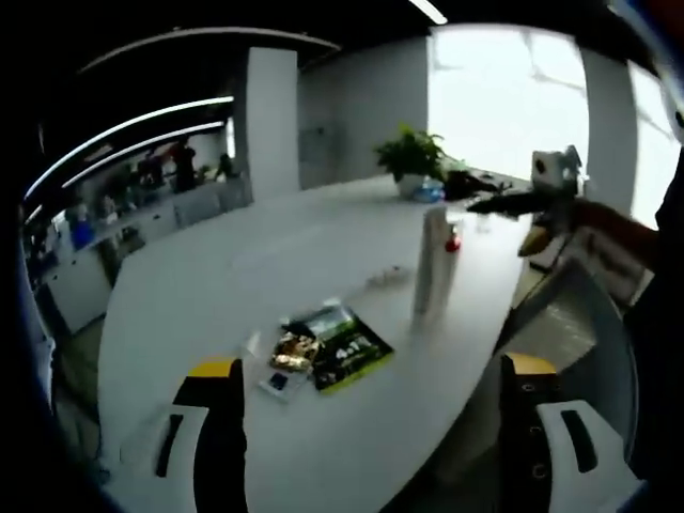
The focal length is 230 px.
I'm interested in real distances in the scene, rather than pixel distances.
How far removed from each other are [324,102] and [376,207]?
8.820 ft

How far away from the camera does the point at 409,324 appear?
1.137 feet

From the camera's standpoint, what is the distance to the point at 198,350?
0.900 ft

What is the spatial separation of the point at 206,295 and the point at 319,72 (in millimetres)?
3478

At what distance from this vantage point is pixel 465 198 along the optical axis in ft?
3.680

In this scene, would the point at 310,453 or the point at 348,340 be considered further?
the point at 348,340

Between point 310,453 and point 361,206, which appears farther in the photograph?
point 361,206

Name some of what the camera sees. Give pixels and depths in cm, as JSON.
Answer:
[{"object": "pump bottle", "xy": [452, 243], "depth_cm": 30.7}, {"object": "tube", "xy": [431, 264], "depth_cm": 27.9}, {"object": "leaflet", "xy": [343, 347], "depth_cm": 30.3}]

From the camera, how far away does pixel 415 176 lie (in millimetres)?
985

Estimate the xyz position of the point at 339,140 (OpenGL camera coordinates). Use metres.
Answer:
(-0.345, 1.640, -2.719)

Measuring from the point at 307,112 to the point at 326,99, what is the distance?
446 mm

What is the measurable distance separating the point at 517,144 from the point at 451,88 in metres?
0.873

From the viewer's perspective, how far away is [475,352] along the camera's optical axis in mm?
287

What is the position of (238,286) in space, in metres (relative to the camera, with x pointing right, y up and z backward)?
(-0.271, -0.052, -0.431)

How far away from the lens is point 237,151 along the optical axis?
7.611ft

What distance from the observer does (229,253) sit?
1.866ft

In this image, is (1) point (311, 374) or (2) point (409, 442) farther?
(1) point (311, 374)

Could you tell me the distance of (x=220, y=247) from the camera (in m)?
0.609
